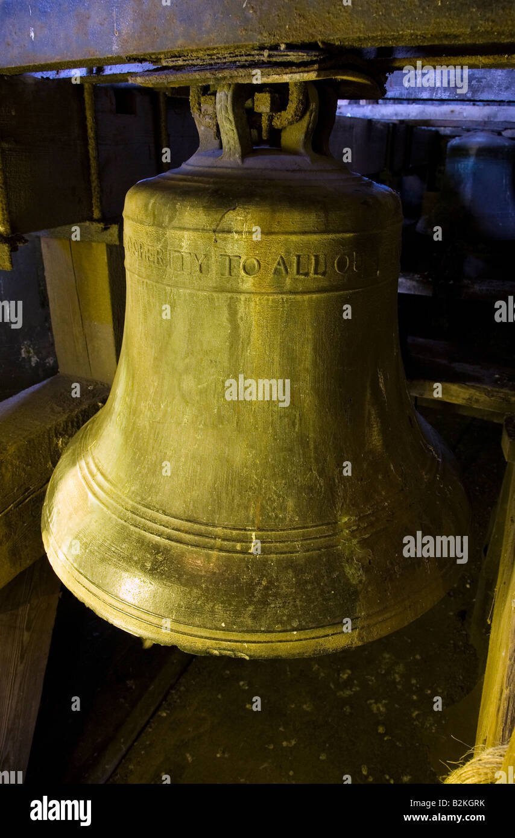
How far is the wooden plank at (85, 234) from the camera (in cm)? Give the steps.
Edges: (37, 234), (121, 241)
Actual span ≈ 26.5 cm
Span in the image = sqrt((121 - 37)^2 + (241 - 234)^2) = 84 px
Focal length ≈ 590 px
Distance from the camera = focal length * actual span / span in the image = 590 * 26.5 / 84 = 186.1 cm
